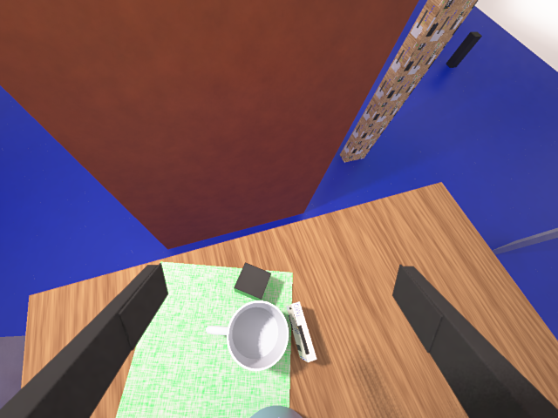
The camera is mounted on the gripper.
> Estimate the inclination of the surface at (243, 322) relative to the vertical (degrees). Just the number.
90
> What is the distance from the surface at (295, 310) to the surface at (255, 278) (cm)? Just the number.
7.4
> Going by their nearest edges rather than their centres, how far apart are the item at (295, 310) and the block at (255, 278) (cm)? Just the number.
4.3
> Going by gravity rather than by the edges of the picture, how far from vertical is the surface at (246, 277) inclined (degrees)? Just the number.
90
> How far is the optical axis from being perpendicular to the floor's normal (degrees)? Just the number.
62
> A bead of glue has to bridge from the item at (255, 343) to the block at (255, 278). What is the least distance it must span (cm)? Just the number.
0.5
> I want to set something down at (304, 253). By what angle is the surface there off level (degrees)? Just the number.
0
